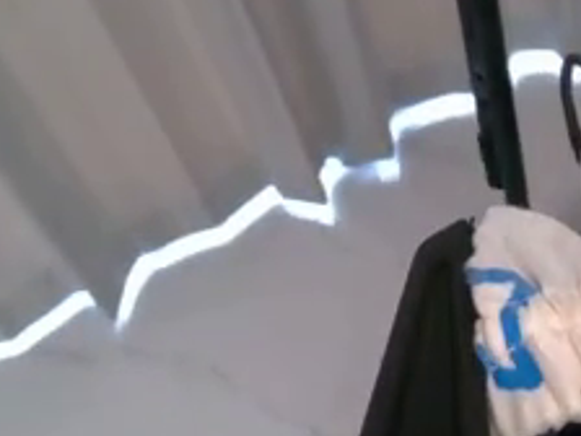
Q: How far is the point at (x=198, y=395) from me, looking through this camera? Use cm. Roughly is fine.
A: 135 cm.
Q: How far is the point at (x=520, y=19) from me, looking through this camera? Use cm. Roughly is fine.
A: 162 cm.
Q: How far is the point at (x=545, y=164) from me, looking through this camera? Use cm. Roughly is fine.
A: 150 cm.
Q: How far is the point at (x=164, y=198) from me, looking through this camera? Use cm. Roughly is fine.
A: 154 cm.
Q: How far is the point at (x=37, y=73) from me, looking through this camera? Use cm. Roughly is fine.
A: 132 cm.
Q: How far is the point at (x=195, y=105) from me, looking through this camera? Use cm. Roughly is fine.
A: 146 cm.
